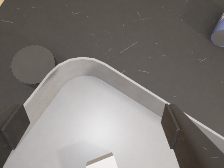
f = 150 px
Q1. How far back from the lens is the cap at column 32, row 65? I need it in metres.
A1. 0.161 metres

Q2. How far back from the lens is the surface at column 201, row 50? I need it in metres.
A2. 0.224 metres

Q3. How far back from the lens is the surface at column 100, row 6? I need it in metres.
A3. 0.224 metres

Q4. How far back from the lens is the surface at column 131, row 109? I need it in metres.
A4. 0.189 metres

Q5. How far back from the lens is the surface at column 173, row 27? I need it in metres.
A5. 0.228 metres

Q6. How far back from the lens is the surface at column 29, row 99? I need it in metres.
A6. 0.129 metres

